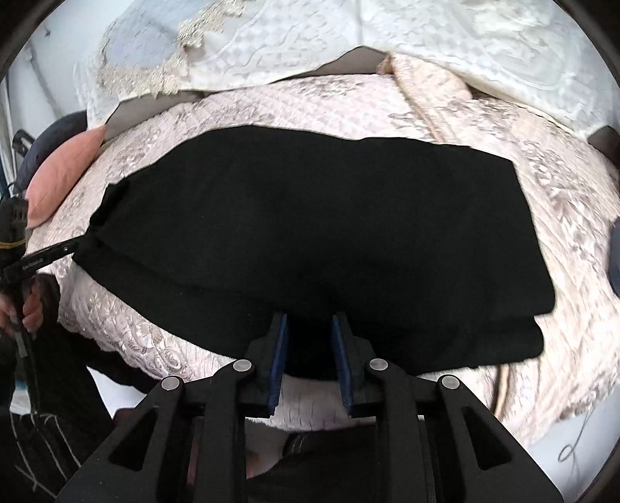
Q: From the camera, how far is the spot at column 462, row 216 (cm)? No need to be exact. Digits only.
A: 14
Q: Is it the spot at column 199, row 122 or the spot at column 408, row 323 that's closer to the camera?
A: spot at column 408, row 323
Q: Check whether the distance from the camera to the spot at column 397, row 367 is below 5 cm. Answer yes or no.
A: No.
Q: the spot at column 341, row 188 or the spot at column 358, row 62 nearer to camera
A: spot at column 341, row 188
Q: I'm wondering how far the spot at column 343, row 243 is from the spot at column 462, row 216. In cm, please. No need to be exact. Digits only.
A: 9
